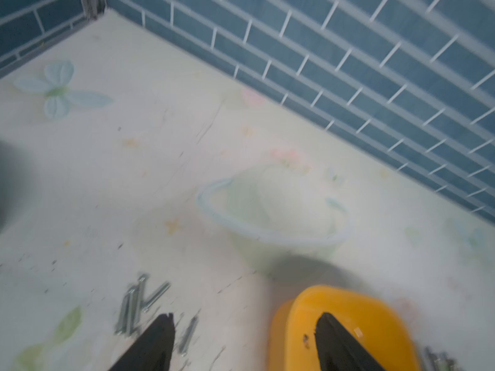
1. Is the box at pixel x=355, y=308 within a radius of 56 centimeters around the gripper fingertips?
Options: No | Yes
Yes
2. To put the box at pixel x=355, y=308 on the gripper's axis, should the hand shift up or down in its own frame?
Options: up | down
down
